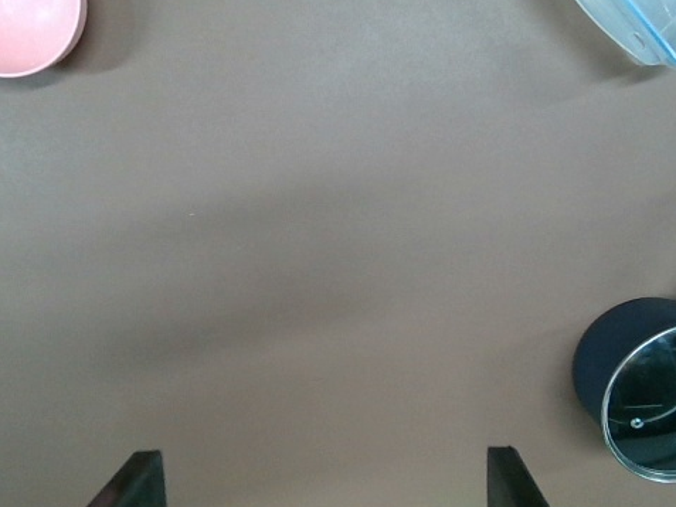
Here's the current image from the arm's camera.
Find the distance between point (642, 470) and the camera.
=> 52.7 cm
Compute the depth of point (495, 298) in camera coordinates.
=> 56.6 cm
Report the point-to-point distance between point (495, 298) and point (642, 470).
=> 22.3 cm
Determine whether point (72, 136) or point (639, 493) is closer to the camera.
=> Point (72, 136)
